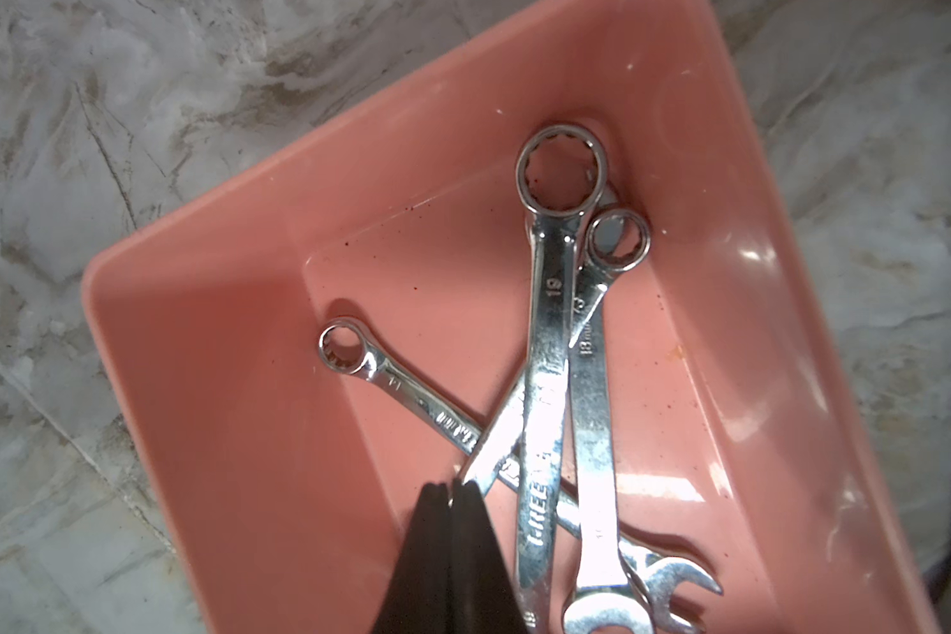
Q1. Which horizontal and vertical shift centers the end effector on the big chrome open-end spanner at (603, 266)?
A1. 5.0 cm to the right; 2.1 cm up

Q2. TCP to the slim chrome combination wrench at (557, 226), side/vertical/depth components?
A2. 3.4 cm to the right; 3.2 cm up; 7.4 cm forward

Q3. Estimate depth: the big chrome open-end spanner at (603, 266).
A3. 14.6 cm

